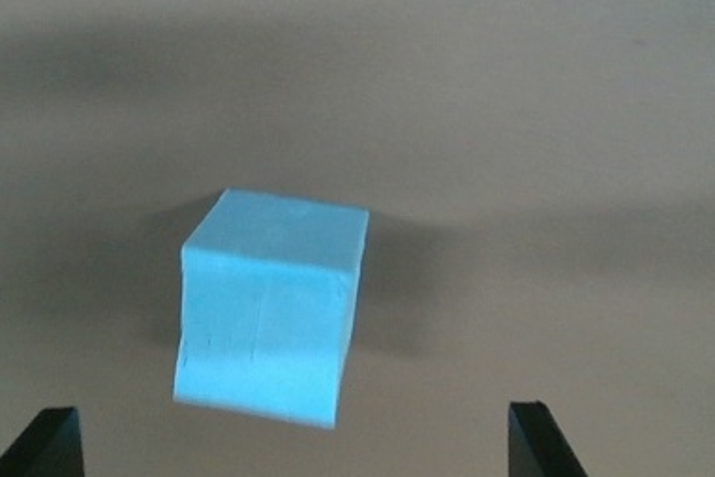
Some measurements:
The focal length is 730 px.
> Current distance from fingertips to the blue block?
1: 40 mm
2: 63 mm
2
